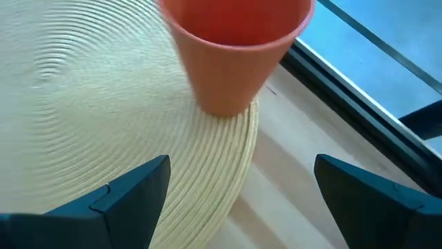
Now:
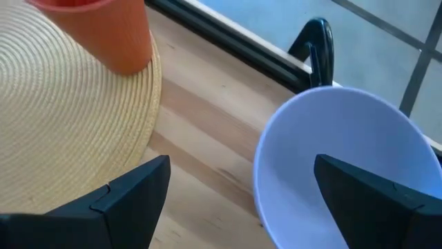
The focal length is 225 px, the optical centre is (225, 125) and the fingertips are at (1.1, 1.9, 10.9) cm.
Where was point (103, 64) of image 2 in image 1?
[195, 98]
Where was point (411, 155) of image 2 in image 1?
out of view
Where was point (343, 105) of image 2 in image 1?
out of view
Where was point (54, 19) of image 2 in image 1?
[179, 43]
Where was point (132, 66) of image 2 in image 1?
[229, 110]
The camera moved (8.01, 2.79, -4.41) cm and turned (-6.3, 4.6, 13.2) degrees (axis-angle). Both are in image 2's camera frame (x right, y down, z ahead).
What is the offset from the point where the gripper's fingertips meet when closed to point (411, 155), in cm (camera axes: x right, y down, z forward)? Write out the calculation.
Match in image 1: out of view, so can't triangulate
Depth ≈ 17.5 cm
Right of the camera ≈ 14.7 cm
Down from the camera ≈ 2.4 cm
From the fingertips = (right, down, depth) − fingertips = (14.7, 2.4, 17.5) − (1.1, 1.9, 10.9) = (13.6, 0.5, 6.6) cm
Would closing now pinch that exact spot? no
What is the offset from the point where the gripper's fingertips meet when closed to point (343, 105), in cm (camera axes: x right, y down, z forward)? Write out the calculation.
Match in image 1: out of view, so can't triangulate
Depth ≈ 18.4 cm
Right of the camera = (x − centre x) × depth ÷ focal length = (343 − 225) × 18.4 ÷ 225 = 9.6 cm
Down from the camera = (y − centre y) × depth ÷ focal length = (105 − 125) × 18.4 ÷ 225 = -1.6 cm
From the fingertips = (right, down, depth) − fingertips = (9.6, -1.6, 18.4) − (1.1, 1.9, 10.9) = (8.5, -3.5, 7.5) cm
Would closing now pinch that exact spot? no
